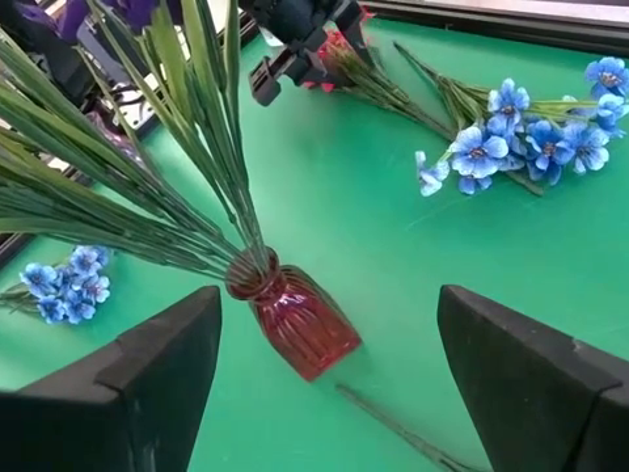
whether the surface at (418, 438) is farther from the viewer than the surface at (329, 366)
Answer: No
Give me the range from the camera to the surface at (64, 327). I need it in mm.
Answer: Approximately 471 mm
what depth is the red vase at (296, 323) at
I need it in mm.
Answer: Approximately 278 mm
